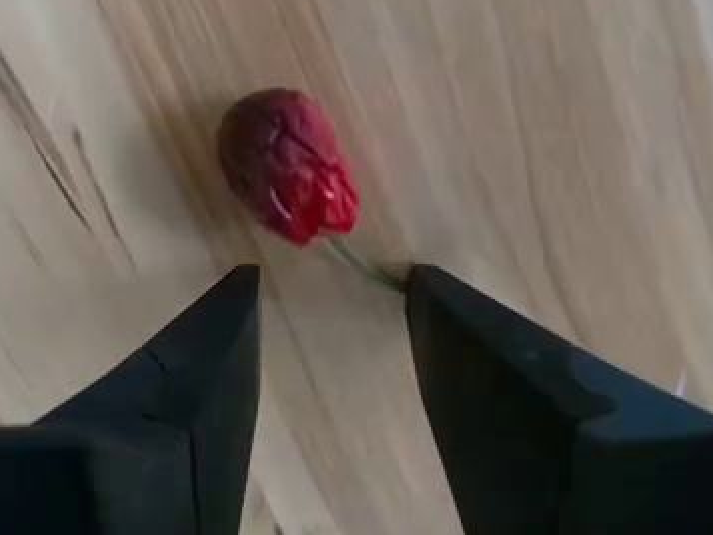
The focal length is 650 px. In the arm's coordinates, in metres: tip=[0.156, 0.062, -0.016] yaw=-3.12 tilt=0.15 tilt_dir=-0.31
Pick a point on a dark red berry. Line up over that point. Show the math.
Dark red berry: at (287, 167)
Where the gripper would land: (343, 291)
Error right in the image ≈ -0.008 m
Error up in the image ≈ 0.024 m
Image right, in the arm's axes = (cos(yaw), sin(yaw)) = (cos(-3.12), sin(-3.12)) = (-1.000, -0.022)
Image up, in the arm's axes = (-sin(yaw), cos(yaw)) = (0.022, -1.000)
Move = error right × image right + error up × image up = -0.008 × (-1.000, -0.022) + 0.024 × (0.022, -1.000) = (0.009, -0.024) m
Target = tip + move = (0.156, 0.062) + (0.009, -0.024) = (0.165, 0.038) m
Distance to move = √(0.009² + (-0.024)²) = 0.026 m
Lined up already (within 0.02 m)? 0.026 ≥ 0.02, so no
